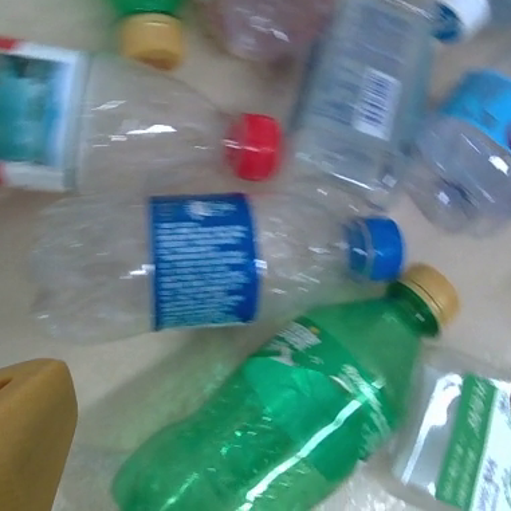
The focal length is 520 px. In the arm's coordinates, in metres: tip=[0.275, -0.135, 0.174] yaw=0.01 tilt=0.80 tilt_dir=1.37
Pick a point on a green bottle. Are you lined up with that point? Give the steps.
Green bottle: pixel (318, 400)
Spot straight below the gripper: (216, 367)
Offset right in the image ≈ 0.034 m
Offset up in the image ≈ -0.011 m
Image right, in the arm's axes = (cos(yaw), sin(yaw)) = (cos(0.01), sin(0.01)) = (1.000, 0.010)
Image up, in the arm's axes = (-sin(yaw), cos(yaw)) = (-0.010, 1.000)
Move = offset right × image right + offset up × image up = 0.034 × (1.000, 0.010) + (-0.011) × (-0.010, 1.000) = (0.034, -0.011) m
New position = tip + move = (0.275, -0.135) + (0.034, -0.011) = (0.309, -0.146) m
Length of the move = √(0.034² + (-0.011)²) = 0.036 m
Lined up (within 0.02 m)? 0.036 ≥ 0.02, so no
